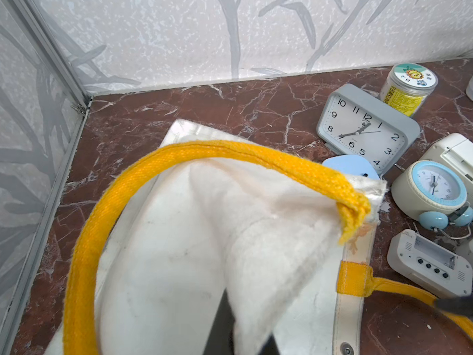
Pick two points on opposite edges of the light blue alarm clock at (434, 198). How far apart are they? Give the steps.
Actual size ≈ 9.3 cm
Opposite edges: (416, 220), (455, 174)
Apparent size = √((455 - 416)² + (220 - 174)²) = 60 px
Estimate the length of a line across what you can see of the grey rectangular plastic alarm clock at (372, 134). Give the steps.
Actual size ≈ 14.7 cm
Opposite edges: (324, 107), (403, 152)
Apparent size = √((403 - 324)² + (152 - 107)²) = 91 px
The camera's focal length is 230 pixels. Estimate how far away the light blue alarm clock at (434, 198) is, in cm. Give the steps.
Distance from the camera = focal length · actual size / apparent size = 230 · 9.3 / 60 = 35.6 cm
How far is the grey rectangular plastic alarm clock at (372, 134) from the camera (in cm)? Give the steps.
Distance from the camera = focal length · actual size / apparent size = 230 · 14.7 / 91 = 37.2 cm
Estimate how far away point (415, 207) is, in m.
0.352
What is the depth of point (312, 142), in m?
0.466
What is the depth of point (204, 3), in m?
0.478
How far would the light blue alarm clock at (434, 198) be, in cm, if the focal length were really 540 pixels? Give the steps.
Distance from the camera = focal length · actual size / apparent size = 540 · 9.3 / 60 = 83.7 cm
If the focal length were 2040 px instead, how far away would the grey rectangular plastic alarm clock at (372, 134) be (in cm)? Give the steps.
Distance from the camera = focal length · actual size / apparent size = 2040 · 14.7 / 91 = 329.5 cm
